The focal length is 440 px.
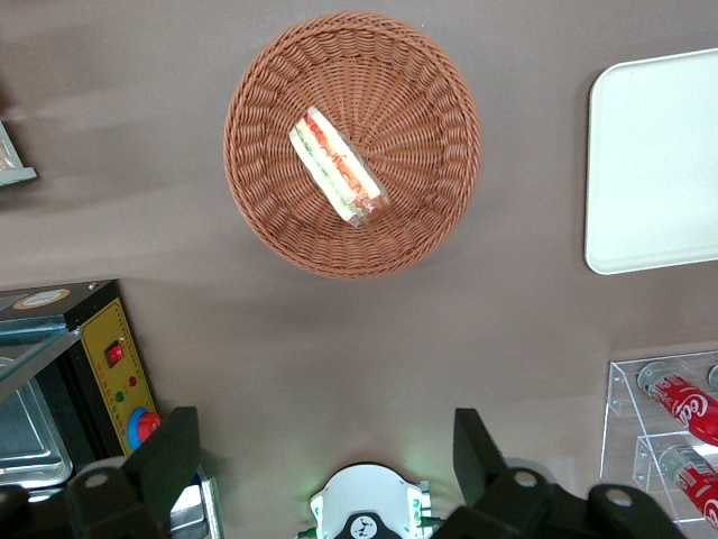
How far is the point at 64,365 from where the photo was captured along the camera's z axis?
0.499m

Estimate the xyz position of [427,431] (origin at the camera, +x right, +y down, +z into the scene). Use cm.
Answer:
(10.6, 25.1, 69.8)

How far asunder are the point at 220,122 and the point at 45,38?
211 millimetres

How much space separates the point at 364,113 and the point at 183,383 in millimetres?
474

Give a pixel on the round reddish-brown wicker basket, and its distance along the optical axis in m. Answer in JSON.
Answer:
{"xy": [427, 215], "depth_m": 0.547}

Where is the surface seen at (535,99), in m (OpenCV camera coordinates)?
(0.211, -0.214, 0.526)

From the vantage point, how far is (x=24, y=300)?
0.550 meters

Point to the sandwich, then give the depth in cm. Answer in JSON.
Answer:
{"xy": [337, 167], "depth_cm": 46.2}

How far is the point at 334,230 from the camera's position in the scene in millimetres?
569

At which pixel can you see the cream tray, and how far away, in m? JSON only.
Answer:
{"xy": [657, 157], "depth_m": 0.550}

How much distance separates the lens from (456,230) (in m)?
0.582

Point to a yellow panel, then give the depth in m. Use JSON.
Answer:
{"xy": [112, 359], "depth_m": 0.564}

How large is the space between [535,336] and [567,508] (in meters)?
0.578

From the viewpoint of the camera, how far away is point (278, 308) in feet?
2.036

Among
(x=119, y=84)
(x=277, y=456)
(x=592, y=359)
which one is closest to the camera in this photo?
(x=119, y=84)

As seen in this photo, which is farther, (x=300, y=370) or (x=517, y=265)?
(x=300, y=370)

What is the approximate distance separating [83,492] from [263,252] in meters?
0.502

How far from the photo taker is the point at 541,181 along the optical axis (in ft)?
1.839

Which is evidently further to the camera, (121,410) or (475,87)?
(121,410)

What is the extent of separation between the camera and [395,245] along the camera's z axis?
1.824ft

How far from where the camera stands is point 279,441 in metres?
0.703
